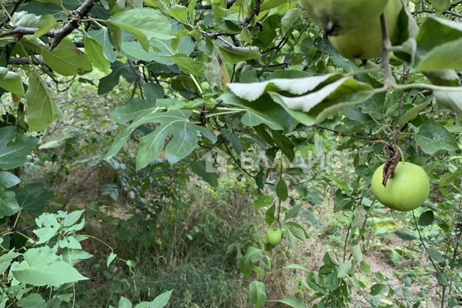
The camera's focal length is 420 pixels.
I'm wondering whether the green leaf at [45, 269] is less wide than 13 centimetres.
yes
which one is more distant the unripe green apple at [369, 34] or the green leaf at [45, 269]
green leaf
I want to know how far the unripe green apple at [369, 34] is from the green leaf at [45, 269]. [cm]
56.5
